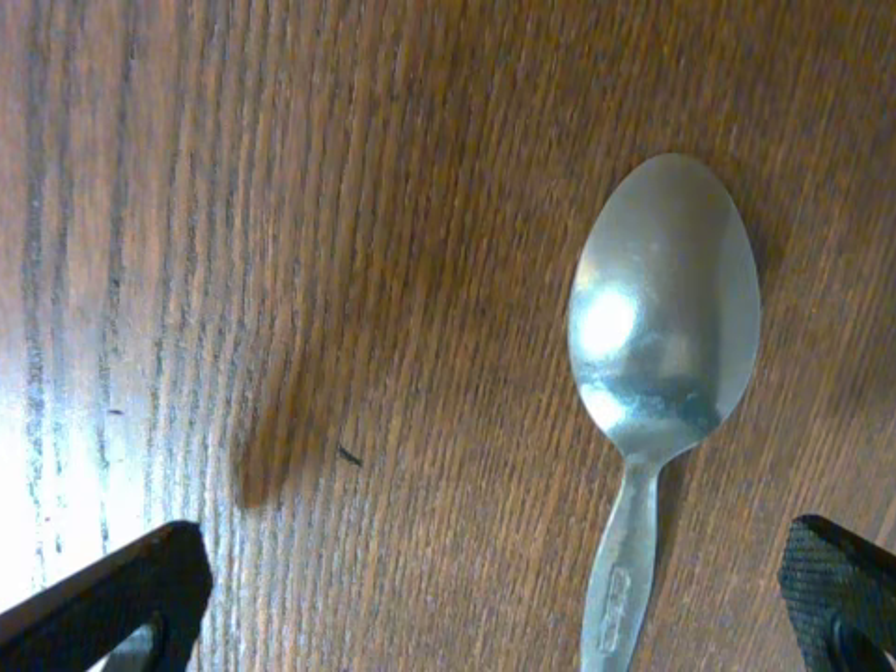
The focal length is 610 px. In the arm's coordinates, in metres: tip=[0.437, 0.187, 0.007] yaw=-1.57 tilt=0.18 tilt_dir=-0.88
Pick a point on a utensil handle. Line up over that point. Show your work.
Utensil handle: at (620, 575)
Spot straight below the gripper: (482, 488)
Offset right in the picture: about 0.026 m
Offset up in the picture: about -0.018 m
Picture right, in the arm's axes = (cos(yaw), sin(yaw)) = (cos(-1.57), sin(-1.57)) = (0.001, -1.000)
Picture up, in the arm's axes = (-sin(yaw), cos(yaw)) = (1.000, 0.001)
Move = offset right * picture right + offset up * picture up = 0.026 * (0.001, -1.000) + (-0.018) * (1.000, 0.001) = (-0.018, -0.026) m
New position = tip + move = (0.437, 0.187) + (-0.018, -0.026) = (0.419, 0.161) m
Distance to move = sqrt((-0.018)^2 + (-0.026)^2) = 0.032 m
Lined up to begin with (within 0.02 m)? 0.032 >= 0.02, so no
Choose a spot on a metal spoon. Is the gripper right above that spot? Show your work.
Metal spoon: at (667, 288)
Spot straight below the gripper: (482, 488)
Offset right in the picture: about 0.028 m
Offset up in the picture: about 0.040 m
Picture right, in the arm's axes = (cos(yaw), sin(yaw)) = (cos(-1.57), sin(-1.57)) = (0.001, -1.000)
Picture up, in the arm's axes = (-sin(yaw), cos(yaw)) = (1.000, 0.001)
Move = offset right * picture right + offset up * picture up = 0.028 * (0.001, -1.000) + 0.040 * (1.000, 0.001) = (0.040, -0.028) m
New position = tip + move = (0.437, 0.187) + (0.040, -0.028) = (0.477, 0.159) m
Distance to move = sqrt(0.040^2 + (-0.028)^2) = 0.049 m
Lined up (within 0.02 m)? 0.049 >= 0.02, so no
